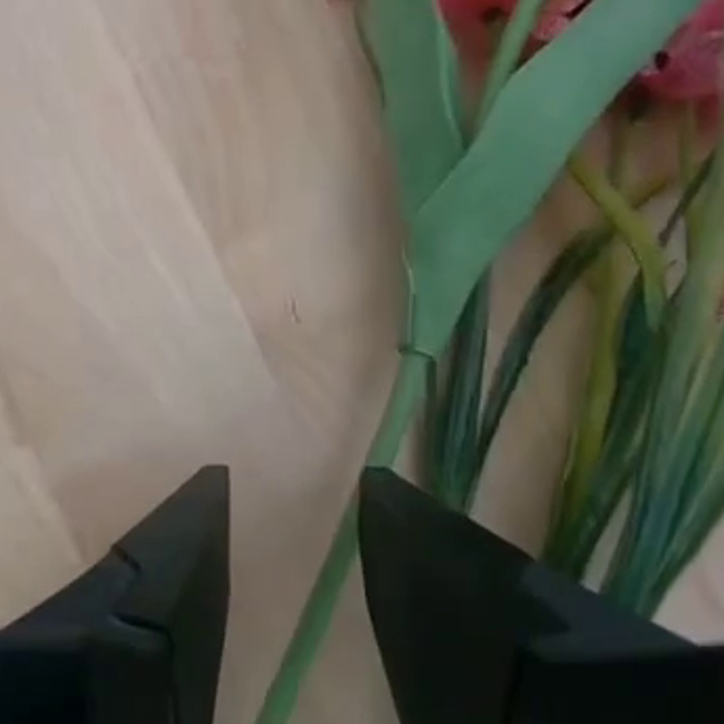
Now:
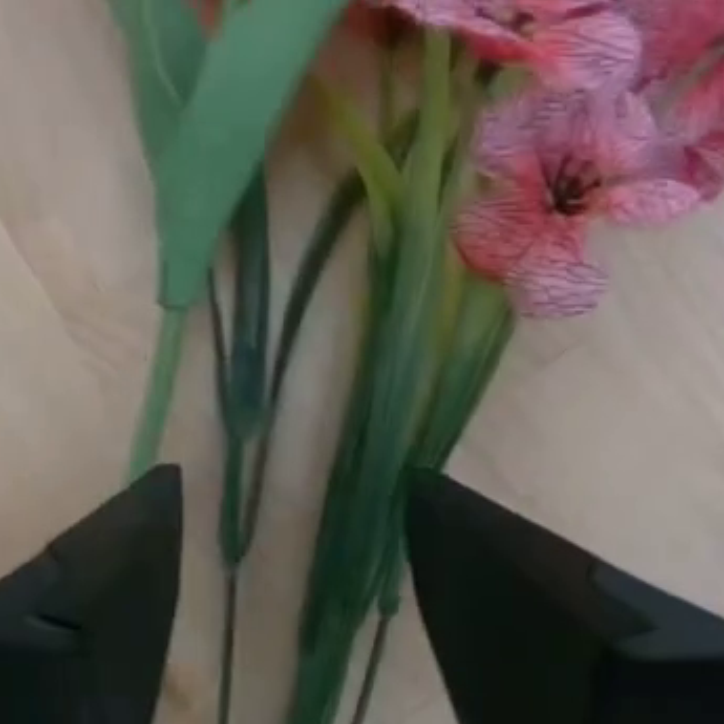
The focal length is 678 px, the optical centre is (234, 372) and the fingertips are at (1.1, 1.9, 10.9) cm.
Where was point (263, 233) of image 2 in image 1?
[486, 288]
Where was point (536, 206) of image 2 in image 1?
out of view
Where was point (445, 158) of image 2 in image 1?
out of view
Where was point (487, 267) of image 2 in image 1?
out of view
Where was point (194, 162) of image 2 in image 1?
[463, 205]
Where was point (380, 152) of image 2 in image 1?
[638, 220]
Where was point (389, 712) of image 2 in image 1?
out of view
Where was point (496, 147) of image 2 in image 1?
out of view
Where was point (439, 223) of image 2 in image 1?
out of view
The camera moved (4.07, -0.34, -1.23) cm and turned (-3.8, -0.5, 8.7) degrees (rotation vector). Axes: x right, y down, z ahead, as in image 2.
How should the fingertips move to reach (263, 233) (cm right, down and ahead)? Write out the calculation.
Match in image 1: (486, 288)
Lens distortion: small
Corrected for the turn = (486, 288) rotated by (3.8, 0.5, -8.7) degrees = (477, 203)
Disparity in x = 477 - 263 = 214 px
Pixels from centre = 477 - 234 = 243 px
Depth = (focal length × move right - pixels from centre × move ahead) / disparity = (678 × 4.07 - 243 × (-1.23)) / 214 = (2759.46 - (-298.89)) / 214 = 3058.35 / 214 = 14.3 cm
Right of the camera = (x - centre x) × depth / focal length = (263 - 234) × 14.3 / 678 = 0.6 cm
Down from the camera = (y - centre y) × depth / focal length = (233 - 372) × 14.3 / 678 = -2.9 cm
Offset = (right, down, depth) - fingertips = (0.6, -2.9, 14.3) - (1.1, 1.9, 10.9) = (-0.5, -4.8, 3.4) cm
If I closed now, would that point be between the fingertips? no
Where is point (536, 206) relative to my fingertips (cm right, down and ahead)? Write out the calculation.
Match in image 1: out of view, so can't triangulate
Depth by eye ≈ 11.1 cm
Right of the camera = (x - centre x) × depth / focal length = (536 - 234) × 11.1 / 678 = 4.9 cm
Down from the camera = (y - centre y) × depth / focal length = (206 - 372) × 11.1 / 678 = -2.7 cm
Offset = (right, down, depth) - fingertips = (4.9, -2.7, 11.1) - (1.1, 1.9, 10.9) = (3.8, -4.6, 0.2) cm
If I closed now, would that point be between the fingertips? no
